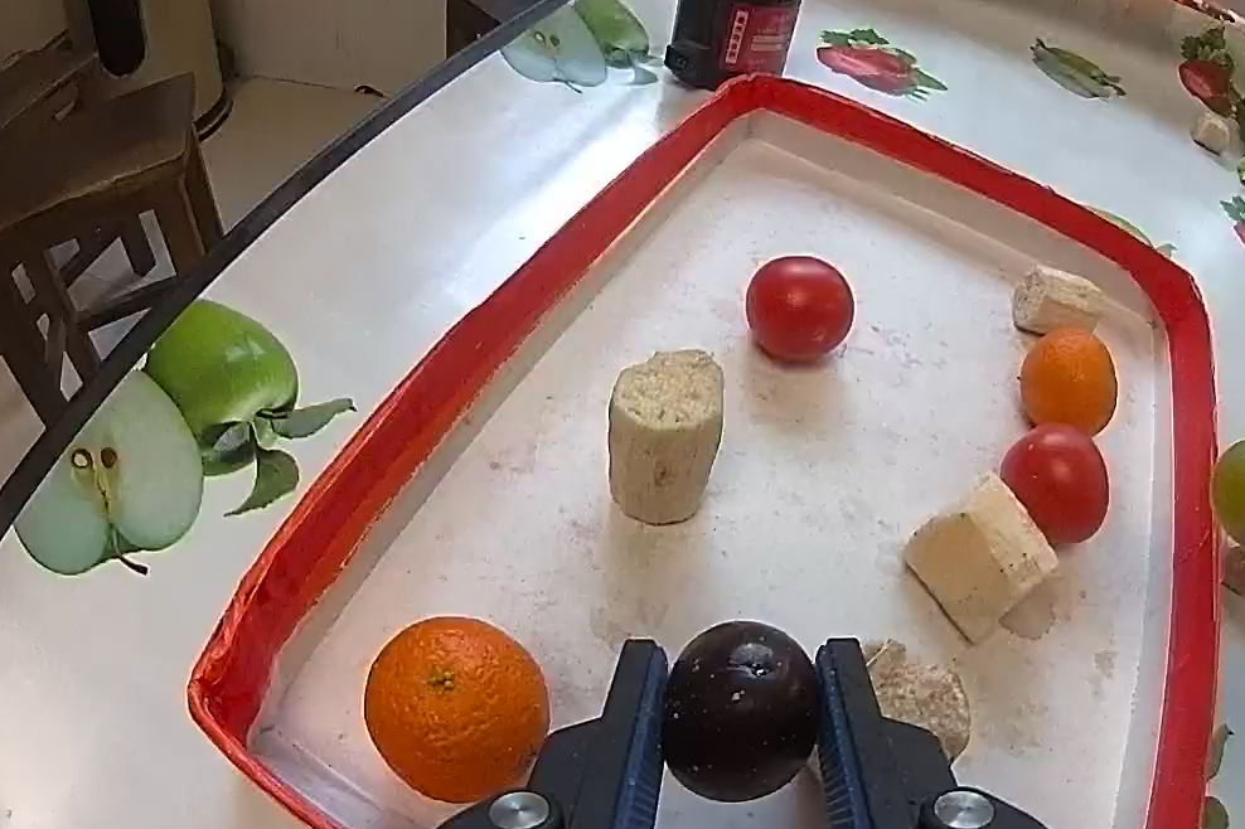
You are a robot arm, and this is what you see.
Suppose a calibration error shifted a marker from the beige chunk at pixel (667, 401) to the small orange at pixel (458, 707). In which direction is the shift, right or left?
A) left
B) right
A
Scanning the image right to left, which of the beige chunk at pixel (667, 401) or the small orange at pixel (458, 707) would the arm reach last?
A) the small orange
B) the beige chunk
A
Is there more horizontal room between the red-rimmed tray at pixel (1094, 702) and the left edge of the photo than between it and the right edge?
A) yes
B) no
A
